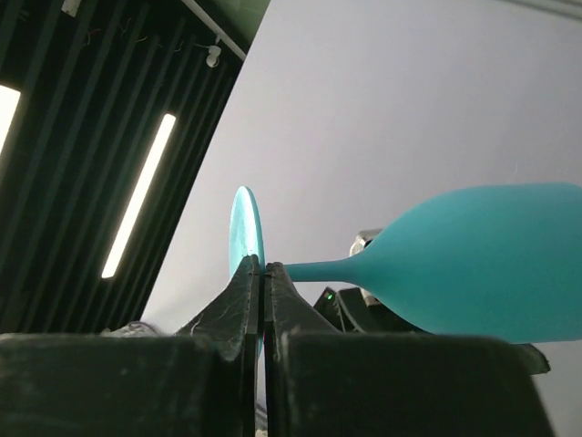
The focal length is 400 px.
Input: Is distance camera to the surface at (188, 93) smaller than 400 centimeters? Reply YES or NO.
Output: YES
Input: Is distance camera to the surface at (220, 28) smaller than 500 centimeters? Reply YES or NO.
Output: YES
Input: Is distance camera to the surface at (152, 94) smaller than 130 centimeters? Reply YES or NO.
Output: NO
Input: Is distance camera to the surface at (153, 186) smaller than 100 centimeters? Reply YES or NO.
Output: NO
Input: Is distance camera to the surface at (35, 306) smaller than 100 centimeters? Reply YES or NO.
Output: NO
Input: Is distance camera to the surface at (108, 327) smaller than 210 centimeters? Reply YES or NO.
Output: NO
